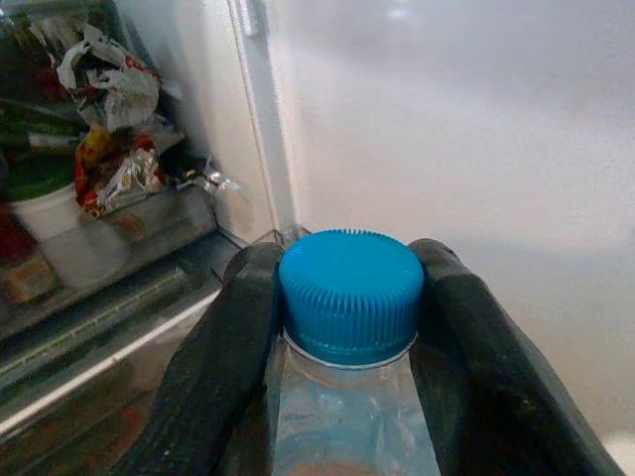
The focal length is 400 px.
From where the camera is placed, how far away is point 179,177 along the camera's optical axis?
1.769 ft

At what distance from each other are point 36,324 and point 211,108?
14.32 inches

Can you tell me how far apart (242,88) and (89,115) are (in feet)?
0.73

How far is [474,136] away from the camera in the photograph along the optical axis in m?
0.22

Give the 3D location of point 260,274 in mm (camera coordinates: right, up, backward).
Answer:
(-11, -8, -77)

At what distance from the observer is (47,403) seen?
448 millimetres

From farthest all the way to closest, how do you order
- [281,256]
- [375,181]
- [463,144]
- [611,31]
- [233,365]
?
[375,181], [463,144], [611,31], [281,256], [233,365]

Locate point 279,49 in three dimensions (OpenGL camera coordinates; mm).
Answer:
(-32, 158, -343)

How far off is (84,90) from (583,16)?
0.52 metres

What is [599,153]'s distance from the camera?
0.573ft

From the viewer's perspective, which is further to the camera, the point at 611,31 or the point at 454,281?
the point at 611,31

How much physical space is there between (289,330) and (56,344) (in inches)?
21.75

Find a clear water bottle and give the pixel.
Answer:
[349, 417]

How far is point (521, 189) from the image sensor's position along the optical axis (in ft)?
0.70

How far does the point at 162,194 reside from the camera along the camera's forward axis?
56.1cm

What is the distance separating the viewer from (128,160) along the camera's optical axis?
1.688ft

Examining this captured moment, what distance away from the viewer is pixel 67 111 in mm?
540

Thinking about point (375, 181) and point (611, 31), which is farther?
point (375, 181)
